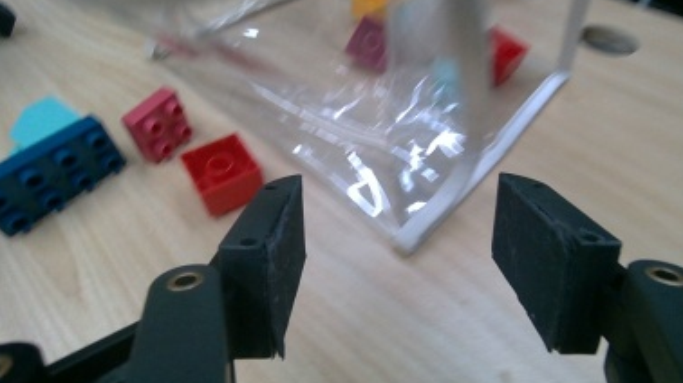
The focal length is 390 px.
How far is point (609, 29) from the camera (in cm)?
34.0
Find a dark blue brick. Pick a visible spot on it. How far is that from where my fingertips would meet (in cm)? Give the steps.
Where the fingertips would meet: at (398, 198), depth ≈ 11.2 cm
Dark blue brick: at (60, 167), depth ≈ 18.9 cm
Forward = object depth - fingertip depth = 18.9 - 11.2 = 7.7 cm
Right of the fingertips ≈ -15.8 cm
Down from the fingertips ≈ -1.1 cm
Total distance = √(forward² + right² + down²) = √(7.7² + (-15.8)² + (-1.1)²) = 17.6 cm
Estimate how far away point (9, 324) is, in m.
0.162
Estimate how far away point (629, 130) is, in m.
0.252
